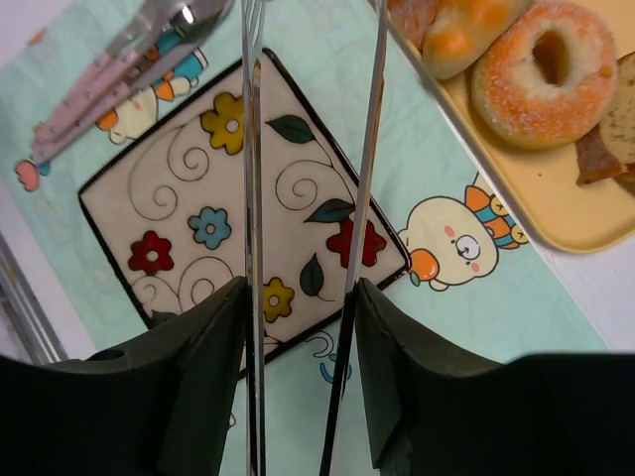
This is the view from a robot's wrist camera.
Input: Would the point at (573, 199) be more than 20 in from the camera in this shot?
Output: no
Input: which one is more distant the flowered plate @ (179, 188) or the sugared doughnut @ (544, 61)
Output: the flowered plate
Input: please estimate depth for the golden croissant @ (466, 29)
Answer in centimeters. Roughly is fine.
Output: 24 cm
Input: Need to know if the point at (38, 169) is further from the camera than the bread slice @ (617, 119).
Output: yes
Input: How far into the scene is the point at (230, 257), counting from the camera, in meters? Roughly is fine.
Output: 0.32 m
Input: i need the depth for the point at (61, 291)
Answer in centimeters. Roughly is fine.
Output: 36 cm
